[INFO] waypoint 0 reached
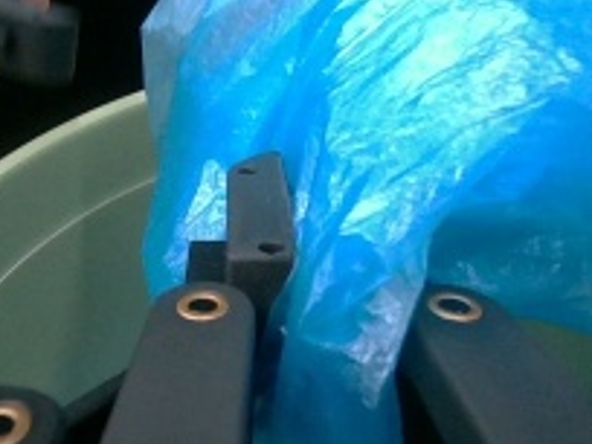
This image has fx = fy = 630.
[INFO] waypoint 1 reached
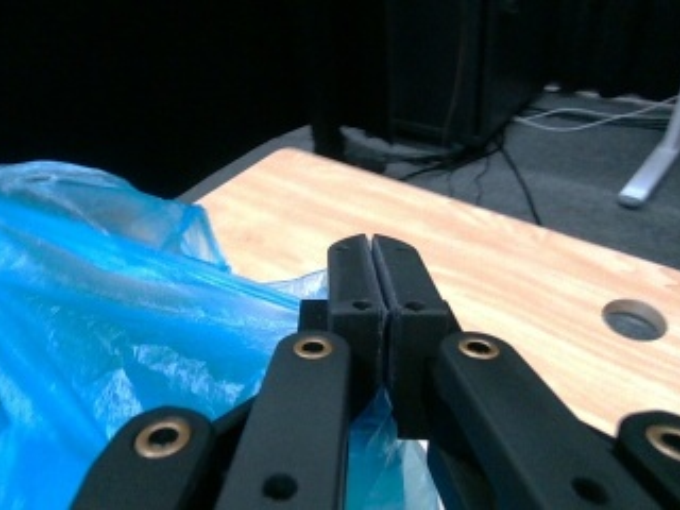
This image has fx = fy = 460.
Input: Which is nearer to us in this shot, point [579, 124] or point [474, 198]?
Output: Point [474, 198].
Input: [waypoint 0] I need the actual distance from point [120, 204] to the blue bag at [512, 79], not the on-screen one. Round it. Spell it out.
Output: Sixteen centimetres.
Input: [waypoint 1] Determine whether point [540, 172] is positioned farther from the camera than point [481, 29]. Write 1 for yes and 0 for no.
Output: 1
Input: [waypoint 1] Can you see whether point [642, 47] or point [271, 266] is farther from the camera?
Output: Point [642, 47].
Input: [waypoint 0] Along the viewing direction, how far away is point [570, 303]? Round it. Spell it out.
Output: Ten centimetres.
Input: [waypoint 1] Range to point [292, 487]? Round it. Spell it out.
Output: Five centimetres.
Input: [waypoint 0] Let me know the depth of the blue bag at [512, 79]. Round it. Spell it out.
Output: Nine centimetres.
